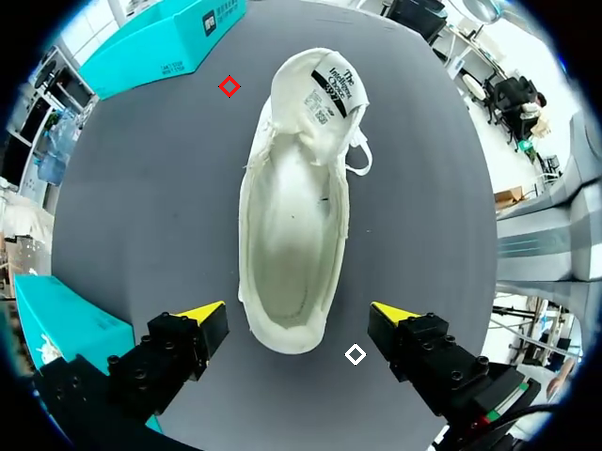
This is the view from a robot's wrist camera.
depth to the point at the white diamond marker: 8 in
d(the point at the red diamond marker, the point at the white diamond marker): 17 in
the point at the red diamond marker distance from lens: 9 in
